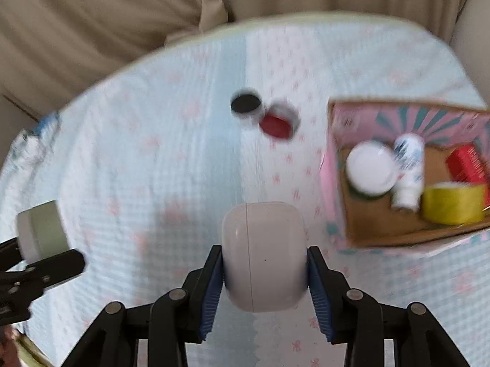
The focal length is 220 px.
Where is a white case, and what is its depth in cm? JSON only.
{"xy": [265, 256], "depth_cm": 9.8}
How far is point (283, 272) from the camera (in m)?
0.10
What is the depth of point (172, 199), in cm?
35.4
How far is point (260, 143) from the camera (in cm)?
35.0
